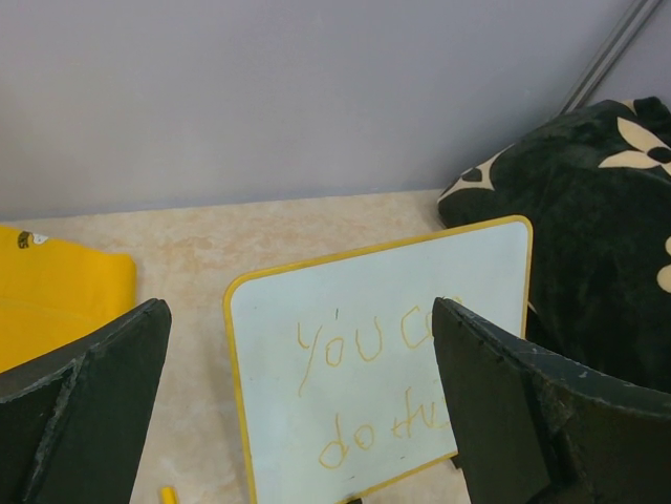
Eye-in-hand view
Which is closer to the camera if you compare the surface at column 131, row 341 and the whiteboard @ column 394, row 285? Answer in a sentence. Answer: Measured from the camera, the closer of the surface at column 131, row 341 and the whiteboard @ column 394, row 285 is the surface at column 131, row 341.
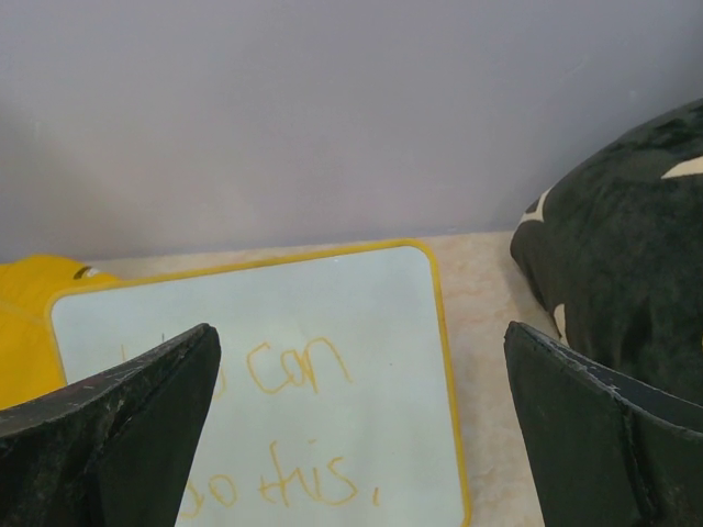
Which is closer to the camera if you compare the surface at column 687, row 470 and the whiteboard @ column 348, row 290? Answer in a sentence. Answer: Measured from the camera, the closer of the surface at column 687, row 470 and the whiteboard @ column 348, row 290 is the surface at column 687, row 470.
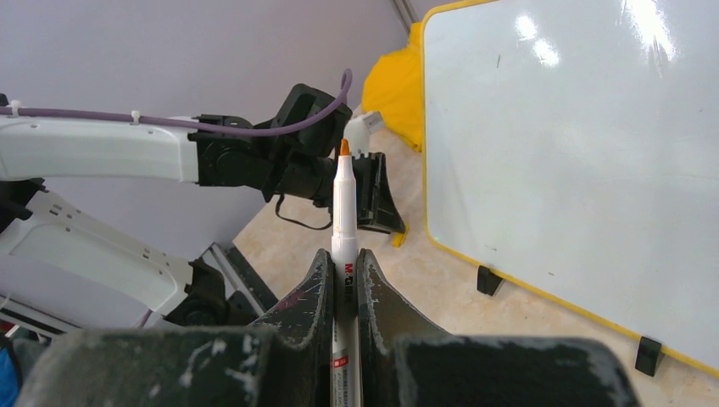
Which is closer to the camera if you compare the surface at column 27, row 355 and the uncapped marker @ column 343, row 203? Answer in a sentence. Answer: Measured from the camera, the closer of the surface at column 27, row 355 and the uncapped marker @ column 343, row 203 is the uncapped marker @ column 343, row 203.
